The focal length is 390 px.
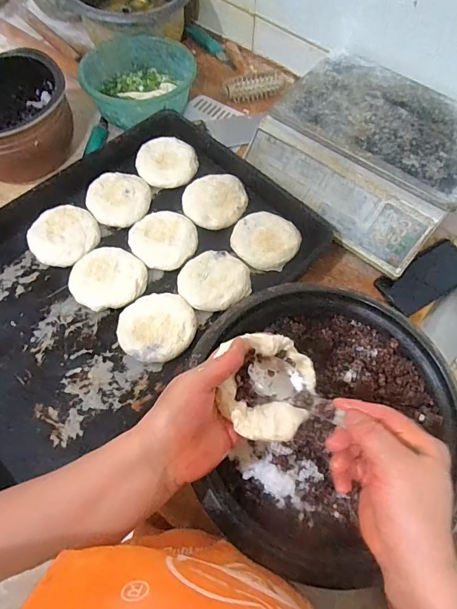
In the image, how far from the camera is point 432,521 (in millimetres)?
270

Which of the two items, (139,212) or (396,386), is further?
(139,212)

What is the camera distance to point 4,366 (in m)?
0.558

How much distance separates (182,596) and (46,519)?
0.129m

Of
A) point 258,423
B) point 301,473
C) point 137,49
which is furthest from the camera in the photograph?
point 137,49

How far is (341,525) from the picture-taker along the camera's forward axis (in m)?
0.383

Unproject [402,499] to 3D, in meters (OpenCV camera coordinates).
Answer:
(0.124, 0.139, 0.279)

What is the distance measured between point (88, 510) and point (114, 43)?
868 mm

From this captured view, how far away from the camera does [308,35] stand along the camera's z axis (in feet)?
2.536

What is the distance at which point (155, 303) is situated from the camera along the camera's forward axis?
0.583 meters

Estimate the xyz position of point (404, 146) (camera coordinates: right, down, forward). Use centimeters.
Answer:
(27.6, -24.9, 61.9)

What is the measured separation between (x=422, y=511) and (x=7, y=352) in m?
0.548

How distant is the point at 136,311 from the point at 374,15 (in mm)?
641

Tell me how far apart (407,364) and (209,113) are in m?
0.633

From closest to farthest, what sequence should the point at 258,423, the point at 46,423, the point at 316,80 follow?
the point at 258,423 → the point at 46,423 → the point at 316,80

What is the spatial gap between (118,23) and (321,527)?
3.085 feet

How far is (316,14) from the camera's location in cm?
74.0

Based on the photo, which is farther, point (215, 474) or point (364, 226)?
point (364, 226)

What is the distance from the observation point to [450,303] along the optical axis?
67.4cm

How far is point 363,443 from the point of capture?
0.310 m

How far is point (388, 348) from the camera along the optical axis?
46.6 cm

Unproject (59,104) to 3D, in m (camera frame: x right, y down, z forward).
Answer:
(-0.288, -0.343, 0.673)
